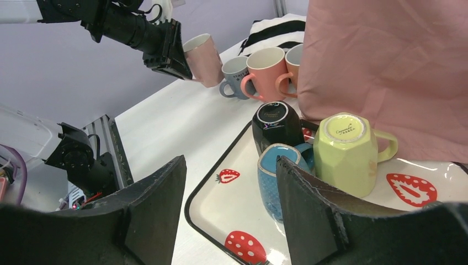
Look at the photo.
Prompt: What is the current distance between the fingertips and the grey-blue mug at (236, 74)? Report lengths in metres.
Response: About 0.398m

